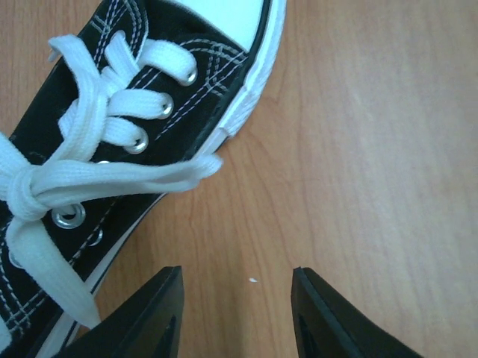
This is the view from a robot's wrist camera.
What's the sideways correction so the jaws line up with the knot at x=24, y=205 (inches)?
I'd say 2.6 inches left.

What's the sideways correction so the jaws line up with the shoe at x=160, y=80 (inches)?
I'd say 1.1 inches left.

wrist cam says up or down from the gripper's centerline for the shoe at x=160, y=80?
Nudge it up.

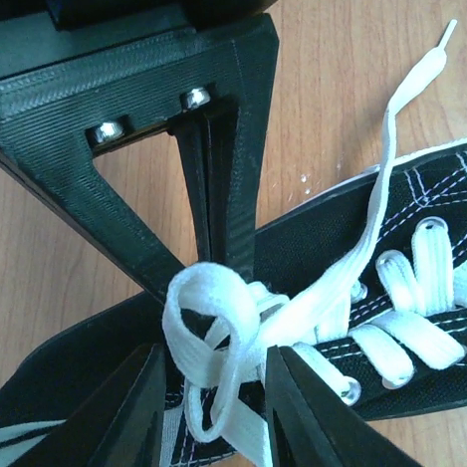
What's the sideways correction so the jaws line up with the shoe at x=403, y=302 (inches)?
I'd say 2.2 inches right.

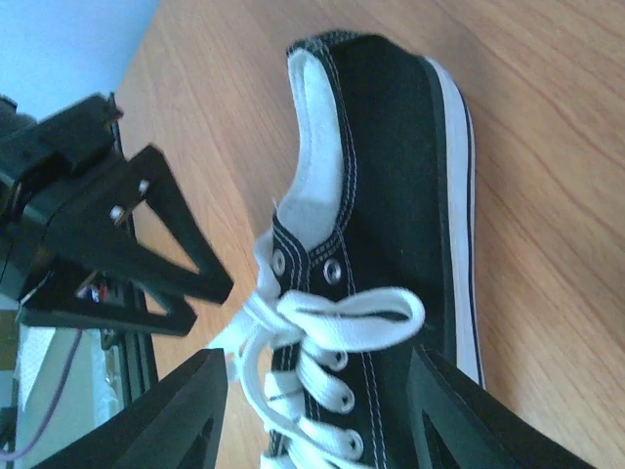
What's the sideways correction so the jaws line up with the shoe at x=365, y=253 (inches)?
I'd say 0.7 inches right.

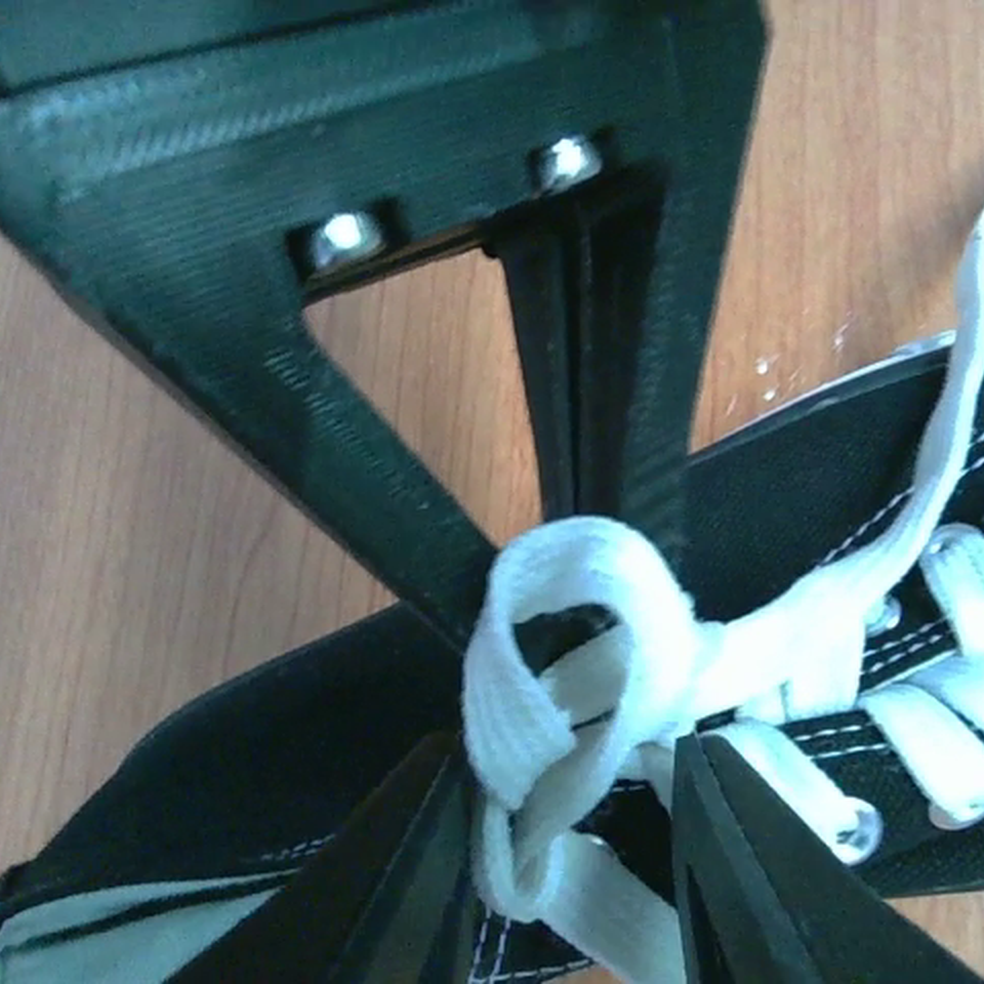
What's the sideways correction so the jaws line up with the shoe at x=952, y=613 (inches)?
I'd say 2.0 inches right.

